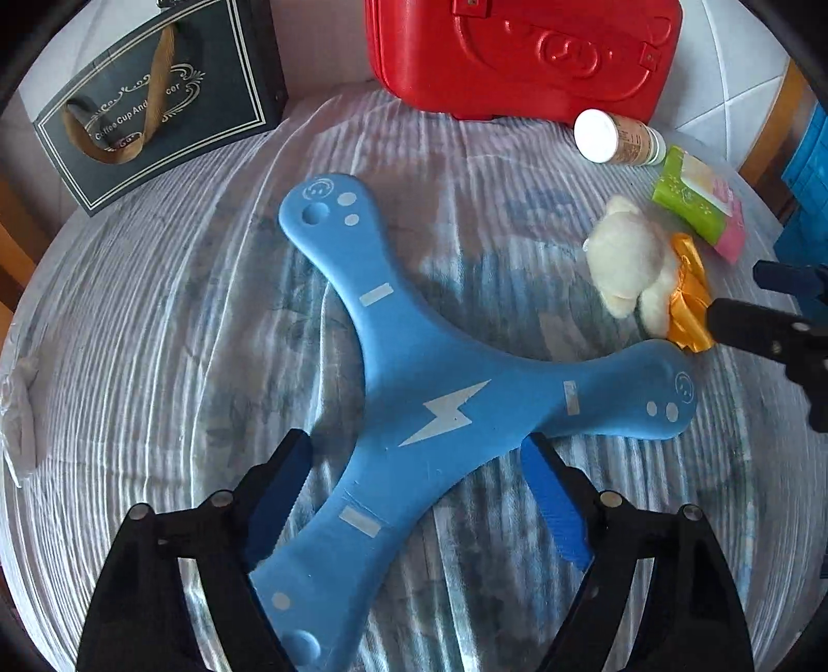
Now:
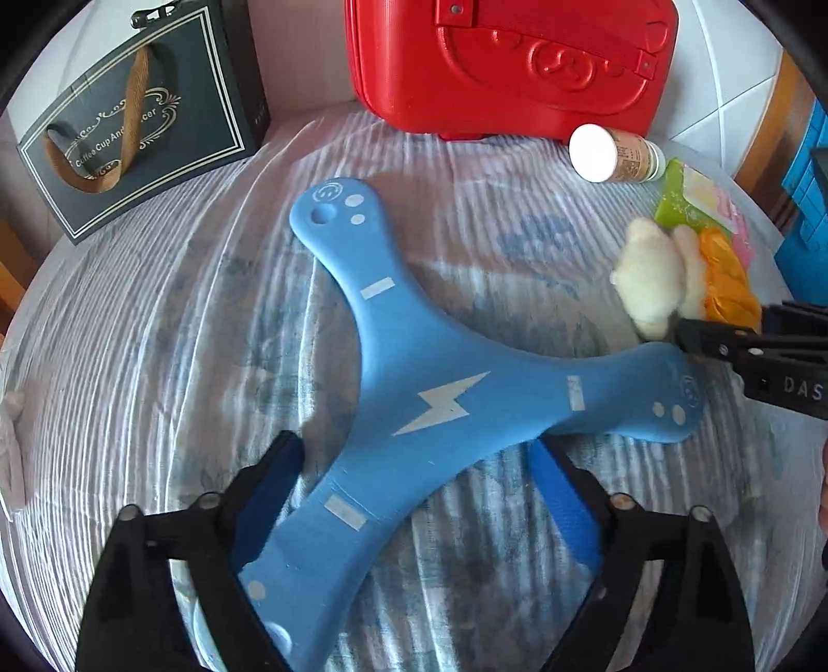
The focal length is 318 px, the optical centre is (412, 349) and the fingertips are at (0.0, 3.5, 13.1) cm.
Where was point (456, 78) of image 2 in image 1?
[470, 63]
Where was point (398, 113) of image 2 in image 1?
[414, 94]
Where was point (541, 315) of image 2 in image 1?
[539, 269]
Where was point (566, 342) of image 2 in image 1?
[562, 296]
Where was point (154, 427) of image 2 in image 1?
[182, 370]
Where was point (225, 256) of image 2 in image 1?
[255, 215]
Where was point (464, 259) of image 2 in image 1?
[474, 221]
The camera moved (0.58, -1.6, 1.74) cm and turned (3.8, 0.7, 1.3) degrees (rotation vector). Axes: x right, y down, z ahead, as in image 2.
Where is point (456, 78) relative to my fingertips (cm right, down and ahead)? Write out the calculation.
In image 1: (470, 63)
Lens distortion: too large to triangulate
Depth: about 15.7 cm
Right of the camera: about 3.0 cm
Down from the camera: about -18.6 cm
From the fingertips = (right, down, depth) - fingertips = (3.0, -18.6, 15.7) - (0.0, 3.5, 13.1) = (3.0, -22.1, 2.6) cm
Between the fingers? no
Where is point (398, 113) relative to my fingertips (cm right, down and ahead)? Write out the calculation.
In image 1: (414, 94)
Lens distortion: too large to triangulate
Depth: about 18.2 cm
Right of the camera: about -1.0 cm
Down from the camera: about -17.0 cm
From the fingertips = (right, down, depth) - fingertips = (-1.0, -17.0, 18.2) - (0.0, 3.5, 13.1) = (-1.0, -20.5, 5.1) cm
Between the fingers? no
